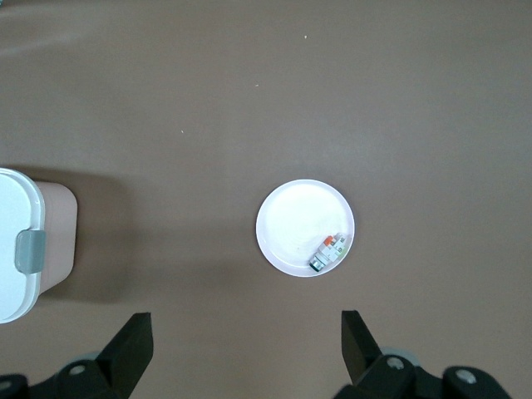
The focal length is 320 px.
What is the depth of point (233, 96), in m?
0.609
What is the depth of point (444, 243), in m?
0.612
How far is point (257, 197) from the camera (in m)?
0.618
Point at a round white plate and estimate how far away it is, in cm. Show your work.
Position in the image: (303, 211)
Endpoints: (256, 228), (354, 228)
Size in the image = 354 − 256 = 98 px
True size ≈ 18.5 cm
Distance = focal length × true size ÷ size in the image = 320 × 18.5 ÷ 98 = 60.4 cm
